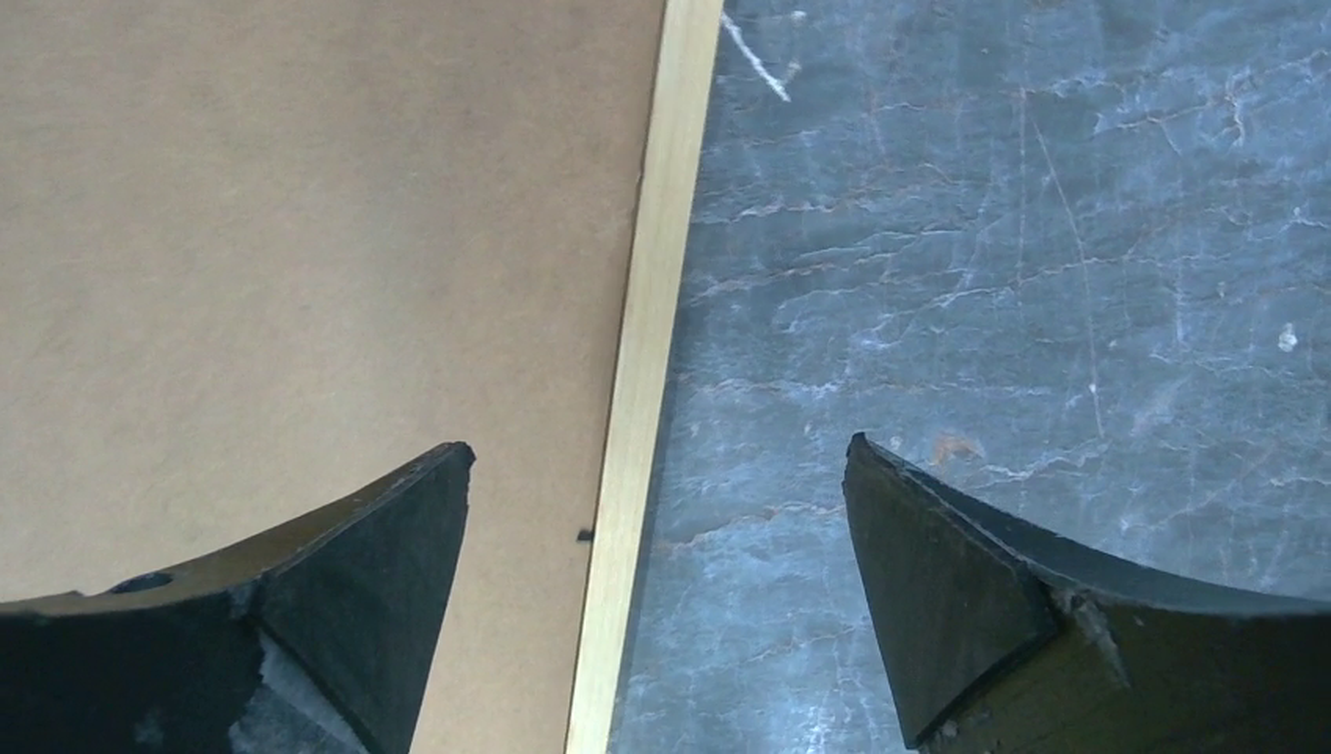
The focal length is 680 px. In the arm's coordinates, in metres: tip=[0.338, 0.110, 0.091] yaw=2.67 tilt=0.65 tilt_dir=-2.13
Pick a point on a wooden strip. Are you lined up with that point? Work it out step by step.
Wooden strip: pixel (617, 556)
Spot straight below the gripper: (642, 375)
Error right in the picture ≈ -0.009 m
Error up in the picture ≈ -0.065 m
Picture right, in the arm's axes = (cos(yaw), sin(yaw)) = (cos(2.67), sin(2.67)) = (-0.891, 0.454)
Picture up, in the arm's axes = (-sin(yaw), cos(yaw)) = (-0.454, -0.891)
Move = error right × picture right + error up × picture up = -0.009 × (-0.891, 0.454) + (-0.065) × (-0.454, -0.891) = (0.038, 0.054) m
Goal = tip + move = (0.338, 0.110) + (0.038, 0.054) = (0.376, 0.164) m
Distance to move = √(0.038² + 0.054²) = 0.066 m
Lined up (within 0.02 m)? 0.066 ≥ 0.02, so no
